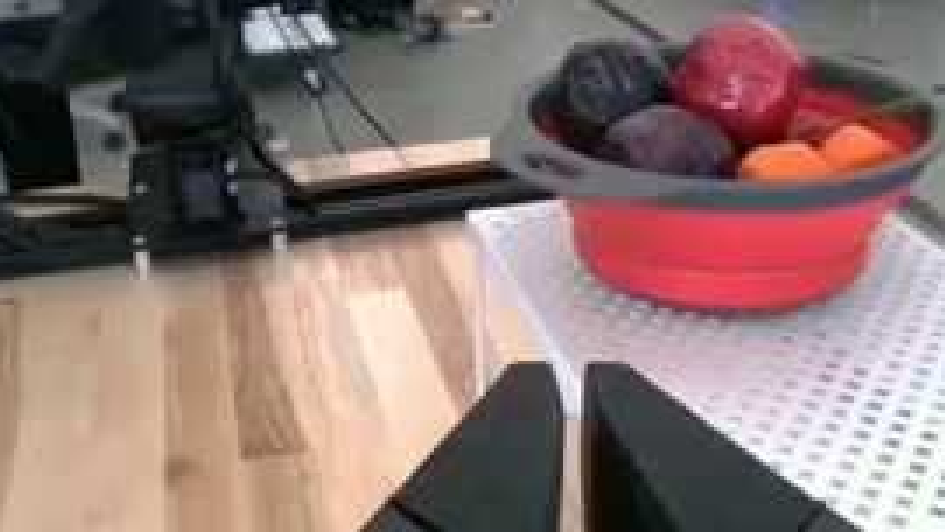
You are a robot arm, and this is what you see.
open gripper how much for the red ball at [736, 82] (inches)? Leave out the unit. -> 2
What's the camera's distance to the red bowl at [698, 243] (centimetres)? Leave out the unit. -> 48
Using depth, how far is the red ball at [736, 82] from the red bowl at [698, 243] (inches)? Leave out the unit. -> 3
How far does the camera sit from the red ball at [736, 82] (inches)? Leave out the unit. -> 20
